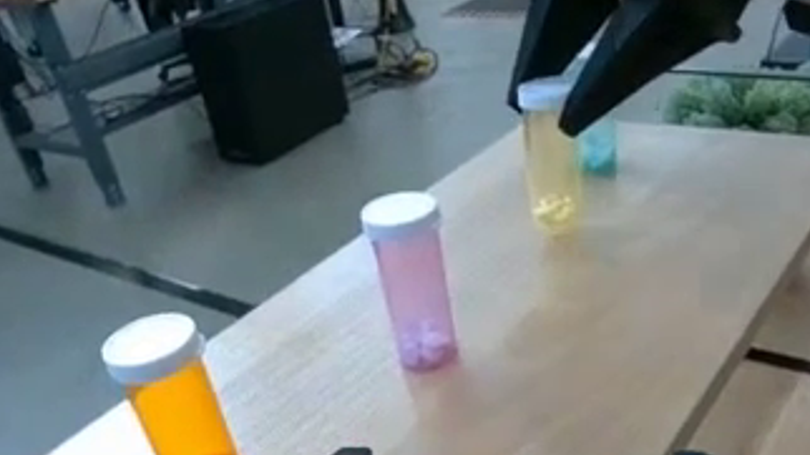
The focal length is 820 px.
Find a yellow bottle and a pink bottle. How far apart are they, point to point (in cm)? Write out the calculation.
Yellow bottle: pixel (549, 144), depth: about 34.4 cm
Pink bottle: pixel (398, 214), depth: about 27.1 cm
Gap across the image: about 7.1 cm
Depth gap = 34.4 - 27.1 = 7.3 cm
Total distance = sqrt(gap across the image^2 + depth gap^2) = sqrt(7.1^2 + 7.3^2) = 10.2 cm
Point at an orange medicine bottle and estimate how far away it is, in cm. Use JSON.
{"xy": [152, 350], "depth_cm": 22.1}
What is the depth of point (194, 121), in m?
4.078
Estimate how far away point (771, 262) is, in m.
0.330
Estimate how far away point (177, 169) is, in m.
3.518
